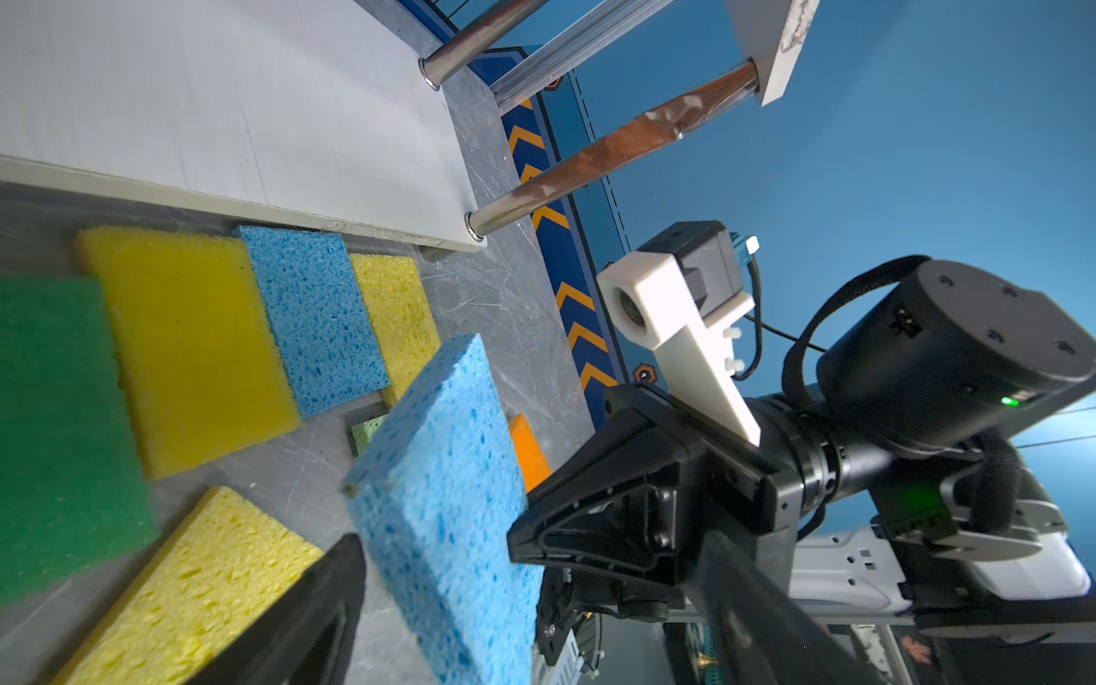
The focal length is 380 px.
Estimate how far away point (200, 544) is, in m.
0.18
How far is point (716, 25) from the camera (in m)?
0.66
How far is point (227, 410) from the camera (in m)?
0.21
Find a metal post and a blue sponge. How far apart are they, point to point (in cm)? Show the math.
Metal post: at (664, 124), depth ≈ 31.3 cm
Blue sponge: at (317, 315), depth ≈ 27.1 cm
Offset across the image ≈ 29.8 cm
Depth offset = 31.3 - 27.1 = 4.2 cm
Distance = √(offset across the image² + depth offset²) = √(29.8² + 4.2²) = 30.1 cm
